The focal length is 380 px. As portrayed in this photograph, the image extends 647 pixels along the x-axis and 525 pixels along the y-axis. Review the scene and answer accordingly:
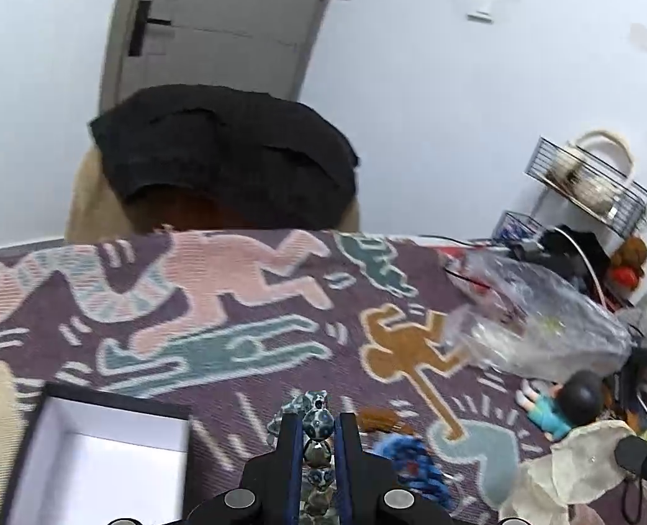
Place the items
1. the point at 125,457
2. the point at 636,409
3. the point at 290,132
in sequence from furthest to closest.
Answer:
the point at 290,132 → the point at 636,409 → the point at 125,457

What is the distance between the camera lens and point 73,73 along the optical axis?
43.70 inches

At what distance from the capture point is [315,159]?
65.7 centimetres

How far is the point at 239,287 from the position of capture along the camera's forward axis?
1.395 feet

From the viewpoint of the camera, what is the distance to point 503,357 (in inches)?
15.13

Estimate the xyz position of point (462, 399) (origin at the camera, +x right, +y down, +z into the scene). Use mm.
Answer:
(152, 143, 373)

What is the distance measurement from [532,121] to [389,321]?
772 mm

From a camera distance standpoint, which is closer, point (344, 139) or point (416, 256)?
point (416, 256)

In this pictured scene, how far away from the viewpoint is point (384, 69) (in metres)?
1.27

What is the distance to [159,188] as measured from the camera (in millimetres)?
549

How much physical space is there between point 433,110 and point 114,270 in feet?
3.50

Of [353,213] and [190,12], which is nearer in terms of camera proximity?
[353,213]

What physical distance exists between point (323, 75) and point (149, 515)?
66.83 inches

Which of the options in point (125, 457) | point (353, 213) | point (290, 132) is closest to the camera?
point (125, 457)

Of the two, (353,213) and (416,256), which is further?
(353,213)

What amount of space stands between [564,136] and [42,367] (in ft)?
3.55

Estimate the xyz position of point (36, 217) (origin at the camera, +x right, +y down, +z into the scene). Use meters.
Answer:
(-1.240, -0.255, 1.327)

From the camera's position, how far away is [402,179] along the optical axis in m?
1.26

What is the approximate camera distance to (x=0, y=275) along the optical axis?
0.29 meters

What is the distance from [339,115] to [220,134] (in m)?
1.00

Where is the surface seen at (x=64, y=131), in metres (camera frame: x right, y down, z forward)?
(-1.018, -0.575, 1.221)

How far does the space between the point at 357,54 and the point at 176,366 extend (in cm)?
144.0

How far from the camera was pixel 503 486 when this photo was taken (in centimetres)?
28.4
